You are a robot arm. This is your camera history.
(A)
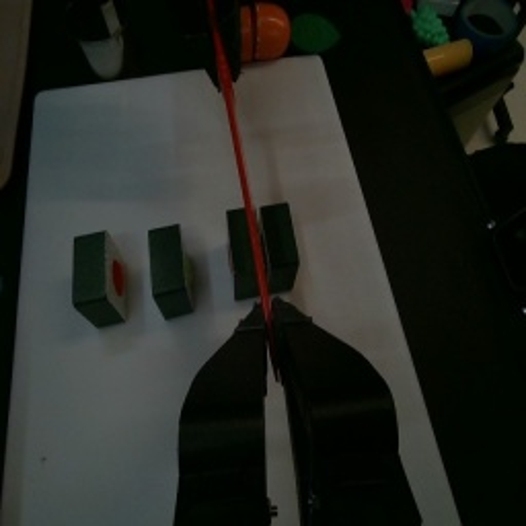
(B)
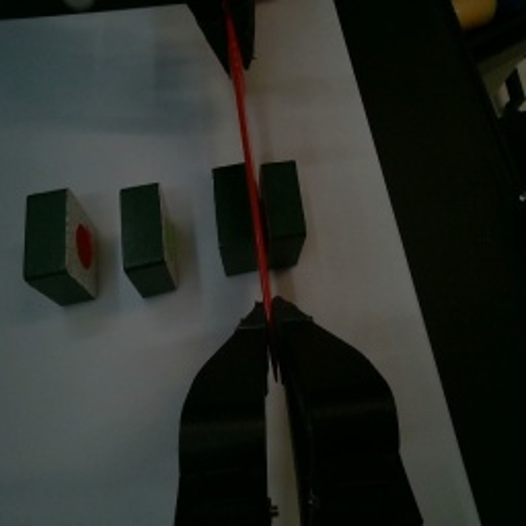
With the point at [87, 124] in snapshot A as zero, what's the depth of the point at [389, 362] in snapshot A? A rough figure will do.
-2 in
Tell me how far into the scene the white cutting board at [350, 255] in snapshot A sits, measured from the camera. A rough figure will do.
9 in
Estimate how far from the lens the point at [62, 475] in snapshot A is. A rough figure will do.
7 in
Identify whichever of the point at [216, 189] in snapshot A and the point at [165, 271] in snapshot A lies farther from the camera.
the point at [216, 189] in snapshot A
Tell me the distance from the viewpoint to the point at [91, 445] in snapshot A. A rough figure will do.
7 in
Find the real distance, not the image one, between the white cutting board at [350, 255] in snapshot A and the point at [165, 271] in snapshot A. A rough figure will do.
5 in
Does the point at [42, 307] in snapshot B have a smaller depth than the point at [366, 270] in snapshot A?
yes
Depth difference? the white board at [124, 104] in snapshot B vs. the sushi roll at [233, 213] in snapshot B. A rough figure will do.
2 in
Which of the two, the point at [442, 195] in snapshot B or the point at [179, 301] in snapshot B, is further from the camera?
the point at [442, 195] in snapshot B
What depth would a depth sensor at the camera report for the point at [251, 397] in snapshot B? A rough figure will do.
3 in
